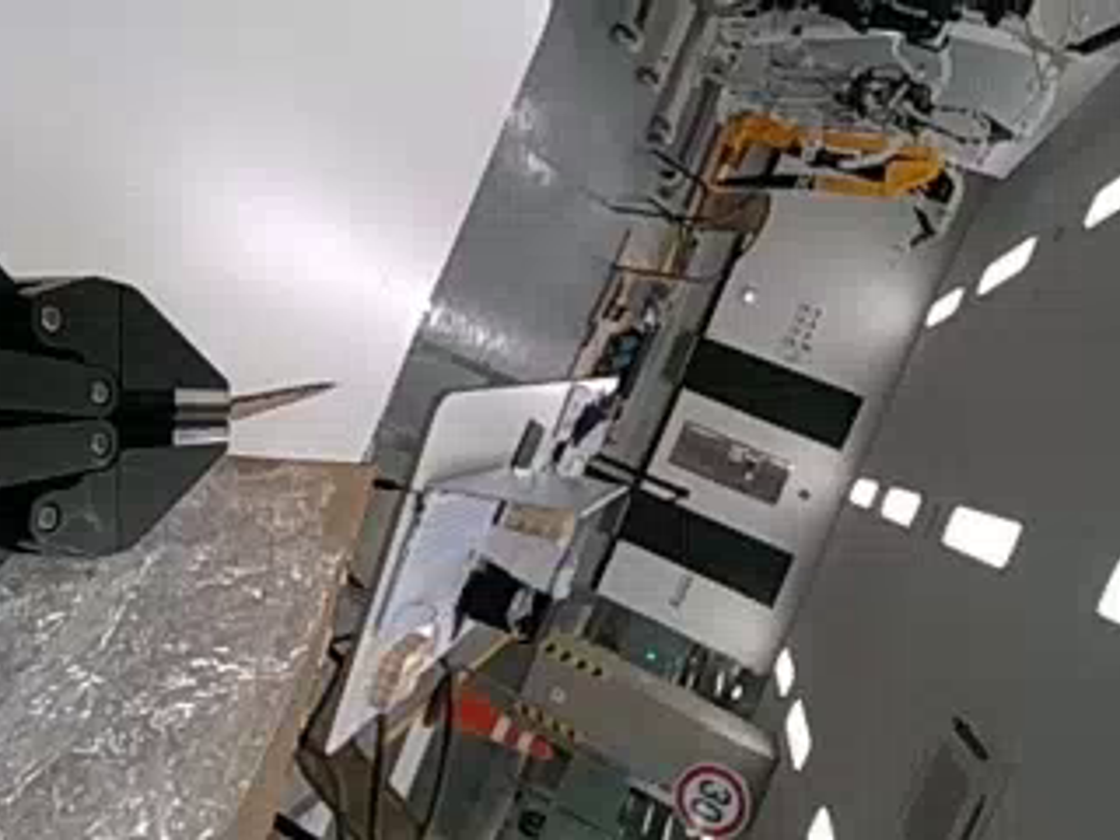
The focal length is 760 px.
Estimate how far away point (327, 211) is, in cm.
47.4
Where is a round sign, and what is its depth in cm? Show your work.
Position in the image: (698, 796)
Opposite edges: (677, 801), (747, 801)
Size in the image = 747 − 677 = 70 px
Real size ≈ 42.0 cm
Depth = focal length × real size / size in the image = 760 × 42.0 / 70 = 456.0 cm
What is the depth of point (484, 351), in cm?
335.2
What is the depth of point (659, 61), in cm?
359.9
